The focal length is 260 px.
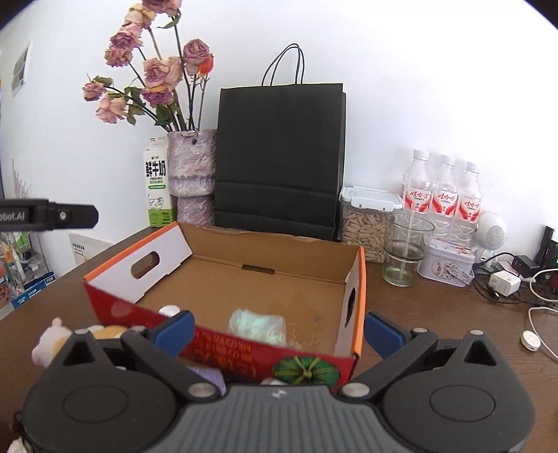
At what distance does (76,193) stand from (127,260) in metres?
0.897

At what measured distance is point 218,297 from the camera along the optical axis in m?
0.368

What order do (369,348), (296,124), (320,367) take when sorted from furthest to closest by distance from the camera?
(296,124)
(369,348)
(320,367)

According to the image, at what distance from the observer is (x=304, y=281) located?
41.2cm

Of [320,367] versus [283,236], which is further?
[283,236]

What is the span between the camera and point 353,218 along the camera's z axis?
0.467 m

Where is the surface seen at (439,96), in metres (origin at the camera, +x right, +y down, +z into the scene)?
(0.337, -0.287, 0.428)

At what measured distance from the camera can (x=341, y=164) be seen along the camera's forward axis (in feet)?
1.553

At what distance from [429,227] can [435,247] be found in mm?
54

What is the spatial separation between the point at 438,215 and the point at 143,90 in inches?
24.89

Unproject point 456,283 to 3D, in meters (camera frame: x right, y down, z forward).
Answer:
(0.331, 0.098, 0.397)

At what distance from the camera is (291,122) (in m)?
0.451

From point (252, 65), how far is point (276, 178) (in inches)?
11.79

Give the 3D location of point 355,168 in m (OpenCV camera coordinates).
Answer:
(0.164, -0.128, 0.544)

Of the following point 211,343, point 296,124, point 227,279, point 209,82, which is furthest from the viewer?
point 209,82

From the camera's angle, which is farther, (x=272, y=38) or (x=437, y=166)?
(x=272, y=38)

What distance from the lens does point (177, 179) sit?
1.775ft

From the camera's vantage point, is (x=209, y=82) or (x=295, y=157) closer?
(x=295, y=157)

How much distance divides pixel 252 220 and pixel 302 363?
14.52 inches

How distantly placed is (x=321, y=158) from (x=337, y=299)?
0.240m

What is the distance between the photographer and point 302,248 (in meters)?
0.409

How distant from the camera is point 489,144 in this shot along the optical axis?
1.365 ft

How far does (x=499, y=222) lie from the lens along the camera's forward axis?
40.7cm
